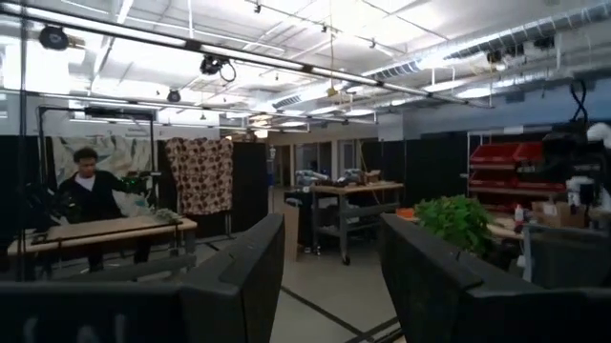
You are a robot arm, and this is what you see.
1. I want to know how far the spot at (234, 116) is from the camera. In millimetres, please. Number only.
5513
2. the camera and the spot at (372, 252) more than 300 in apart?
No.
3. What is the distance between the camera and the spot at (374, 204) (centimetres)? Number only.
459.2
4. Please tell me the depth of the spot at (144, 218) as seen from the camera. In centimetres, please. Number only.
290.5
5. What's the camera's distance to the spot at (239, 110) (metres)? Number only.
5.415
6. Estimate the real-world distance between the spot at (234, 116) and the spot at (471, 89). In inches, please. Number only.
158.8
